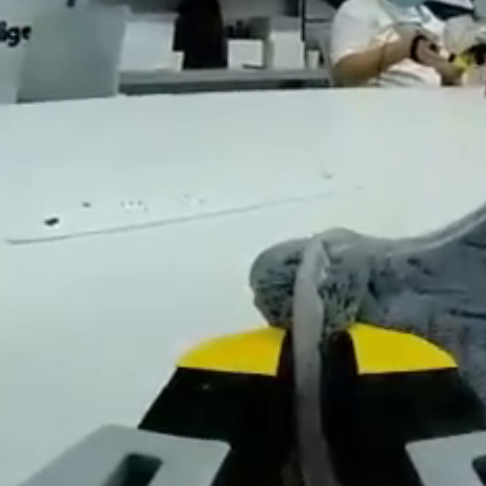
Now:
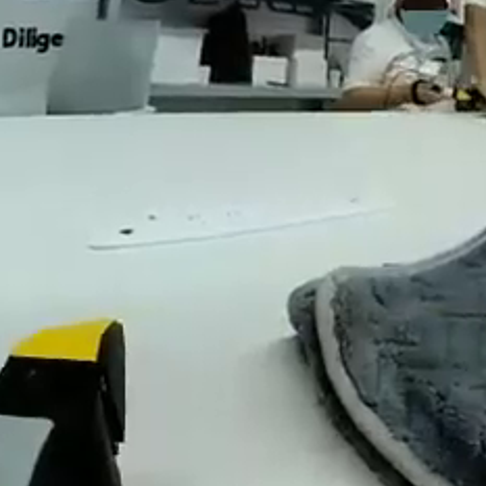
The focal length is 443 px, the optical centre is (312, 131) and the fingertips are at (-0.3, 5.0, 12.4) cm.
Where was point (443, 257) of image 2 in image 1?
[443, 235]
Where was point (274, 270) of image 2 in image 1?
[229, 256]
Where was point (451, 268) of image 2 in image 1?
[454, 249]
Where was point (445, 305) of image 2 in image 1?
[449, 300]
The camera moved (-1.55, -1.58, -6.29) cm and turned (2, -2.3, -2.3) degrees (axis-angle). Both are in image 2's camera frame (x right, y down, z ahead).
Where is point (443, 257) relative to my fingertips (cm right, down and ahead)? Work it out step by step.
In image 1: (443, 235)
Lens distortion: too large to triangulate
Estimated depth ~ 27.0 cm
Right of the camera ~ 8.5 cm
Down from the camera ~ 8.2 cm
Offset = (right, down, depth) - fingertips = (8.5, 8.2, 27.0) - (-0.3, 5.0, 12.4) = (8.8, 3.2, 14.6) cm
Would closing now pinch that exact spot? no
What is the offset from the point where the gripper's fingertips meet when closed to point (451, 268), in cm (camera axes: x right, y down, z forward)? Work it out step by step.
In image 1: (454, 249)
Lens distortion: too large to triangulate
Estimated depth ~ 25.8 cm
Right of the camera ~ 8.7 cm
Down from the camera ~ 8.5 cm
Offset = (right, down, depth) - fingertips = (8.7, 8.5, 25.8) - (-0.3, 5.0, 12.4) = (9.0, 3.5, 13.4) cm
Would closing now pinch that exact spot? no
